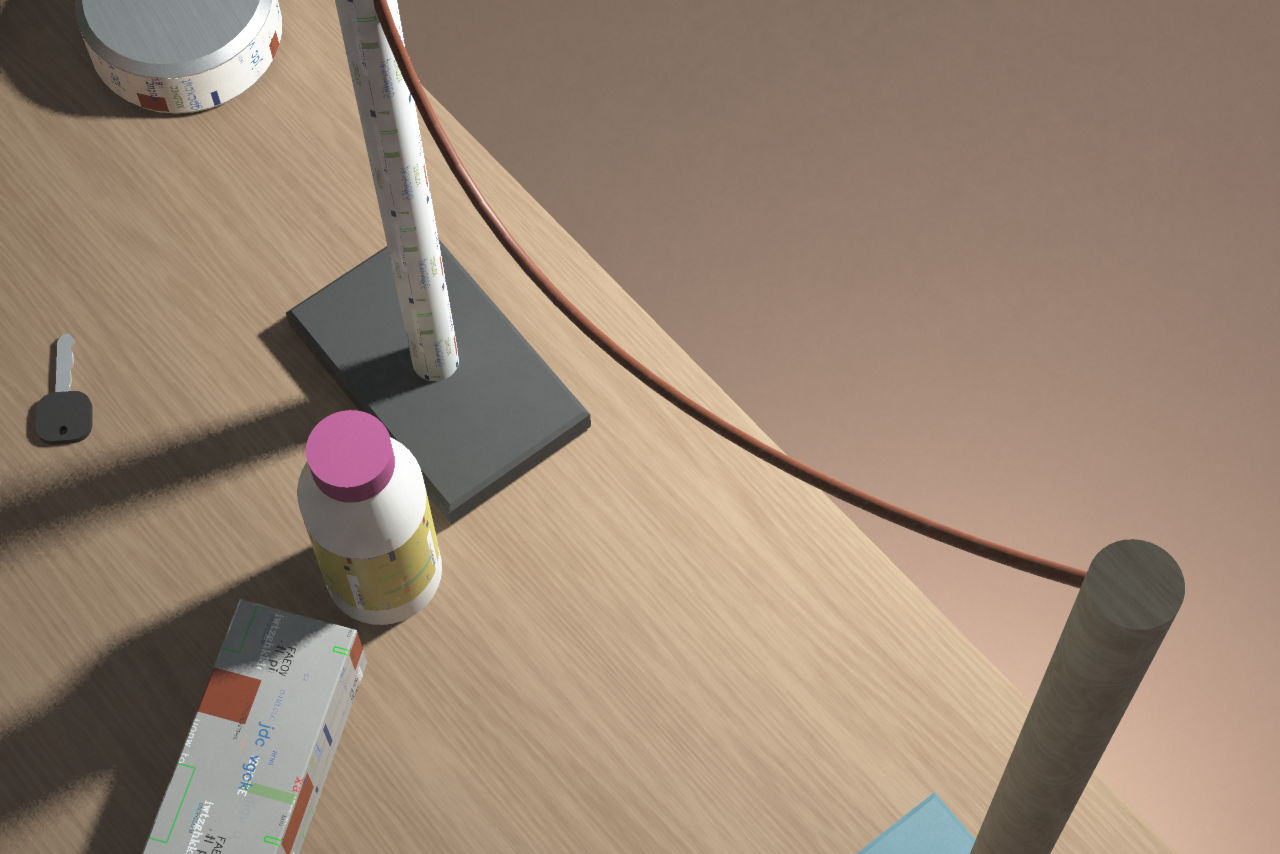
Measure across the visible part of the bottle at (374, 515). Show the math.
Physical span ~ 4.5 cm
Edge pixels: (307, 532), (428, 502)
Span in the image = sqrt((428 - 307)**2 + (532 - 502)**2) = 125 px
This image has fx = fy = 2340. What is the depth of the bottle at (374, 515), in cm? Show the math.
Depth = focal length * physical span / span in the image = 2340 * 4.5 / 125 = 84.2 cm
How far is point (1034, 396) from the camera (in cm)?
164.8
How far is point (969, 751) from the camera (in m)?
0.883
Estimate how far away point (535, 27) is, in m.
1.792
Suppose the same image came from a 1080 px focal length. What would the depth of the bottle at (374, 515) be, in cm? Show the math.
Depth = focal length * physical span / span in the image = 1080 * 4.5 / 125 = 38.9 cm
